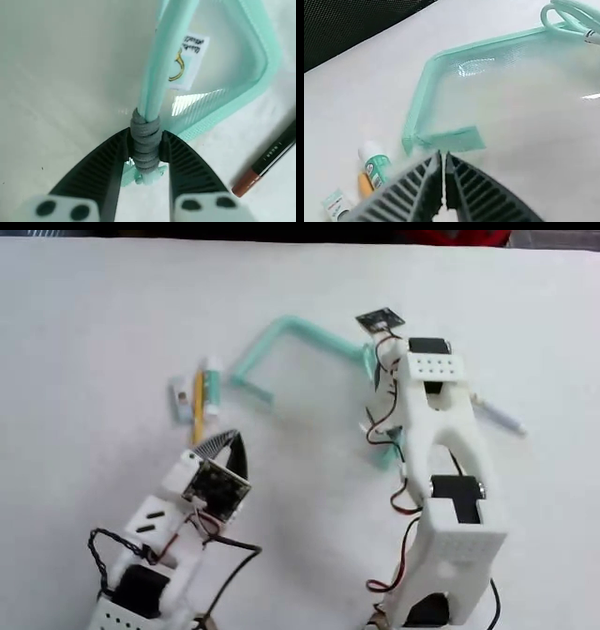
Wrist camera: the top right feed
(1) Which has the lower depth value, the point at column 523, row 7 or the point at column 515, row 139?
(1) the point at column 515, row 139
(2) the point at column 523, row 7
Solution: 1
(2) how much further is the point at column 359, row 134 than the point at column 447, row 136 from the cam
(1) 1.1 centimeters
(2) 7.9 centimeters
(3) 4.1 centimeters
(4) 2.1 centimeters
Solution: 3
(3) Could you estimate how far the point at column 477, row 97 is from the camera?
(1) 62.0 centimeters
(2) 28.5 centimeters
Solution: 2
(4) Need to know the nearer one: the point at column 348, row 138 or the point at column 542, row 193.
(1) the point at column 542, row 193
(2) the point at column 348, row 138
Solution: 1
